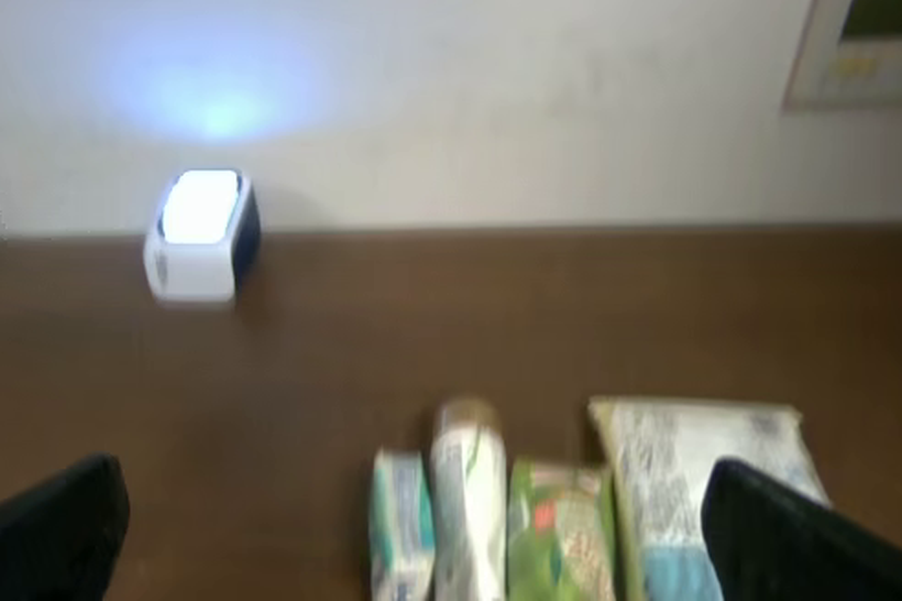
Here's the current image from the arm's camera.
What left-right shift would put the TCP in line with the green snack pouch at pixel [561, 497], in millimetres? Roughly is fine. 83 mm right
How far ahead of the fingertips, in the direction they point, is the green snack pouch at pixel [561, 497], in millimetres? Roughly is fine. 180 mm
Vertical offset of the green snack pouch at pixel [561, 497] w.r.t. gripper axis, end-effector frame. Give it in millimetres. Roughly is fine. 186 mm down
